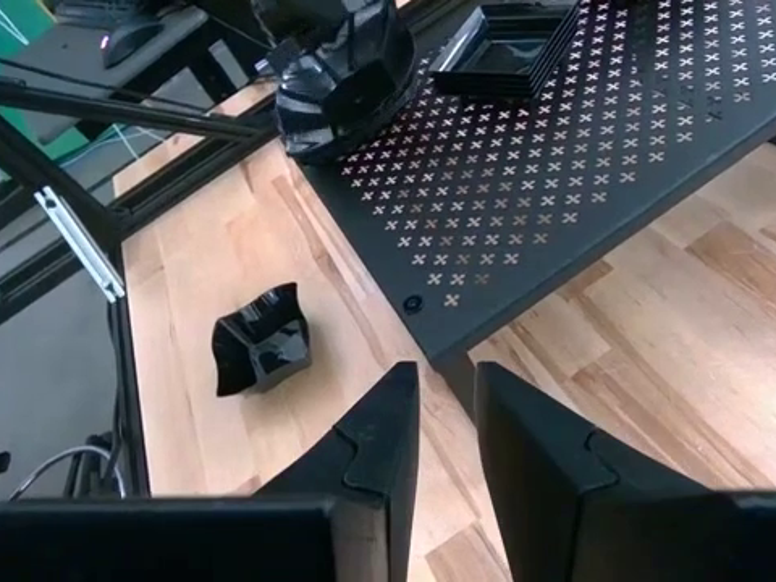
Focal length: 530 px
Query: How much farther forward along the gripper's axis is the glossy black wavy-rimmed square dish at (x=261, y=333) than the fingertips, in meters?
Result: Still 0.312 m.
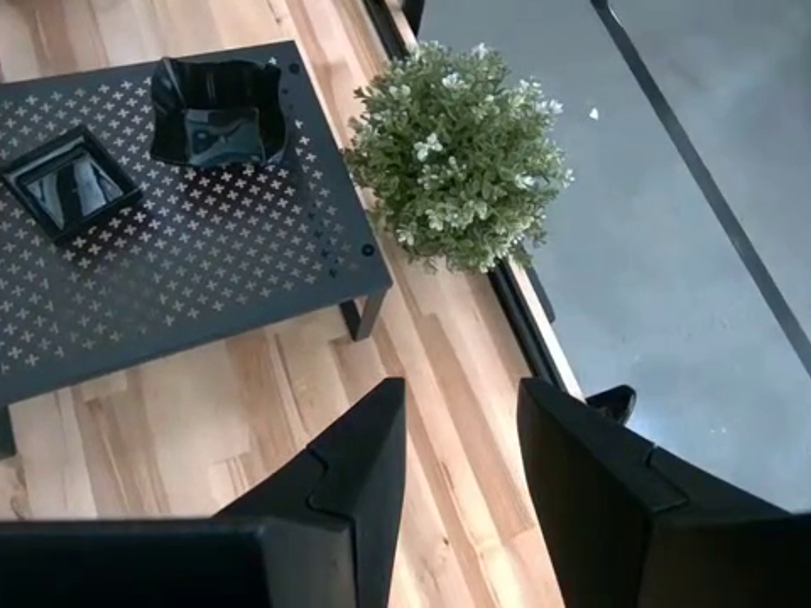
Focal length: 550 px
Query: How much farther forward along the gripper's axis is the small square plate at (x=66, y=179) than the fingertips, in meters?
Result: Still 0.270 m.
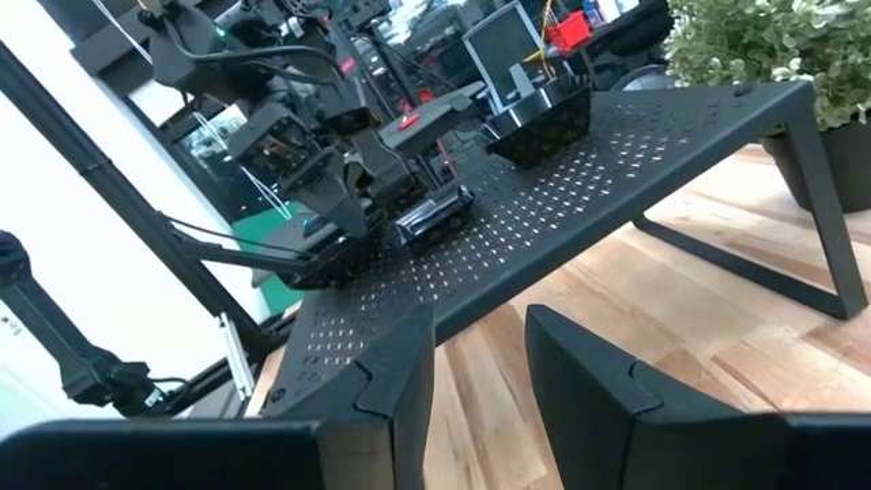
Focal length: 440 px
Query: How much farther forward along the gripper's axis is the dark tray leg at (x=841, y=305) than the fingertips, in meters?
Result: Still 0.139 m.
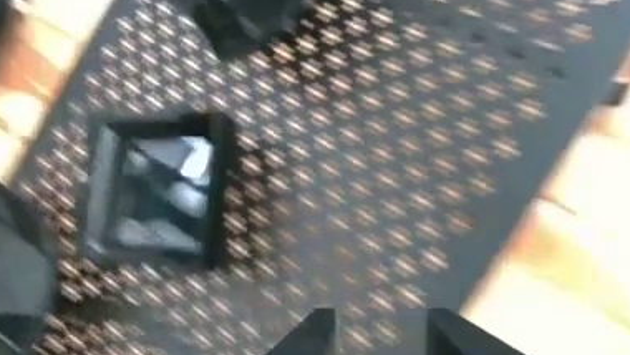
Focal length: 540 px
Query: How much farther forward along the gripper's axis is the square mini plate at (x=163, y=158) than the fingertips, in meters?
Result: Still 0.129 m.
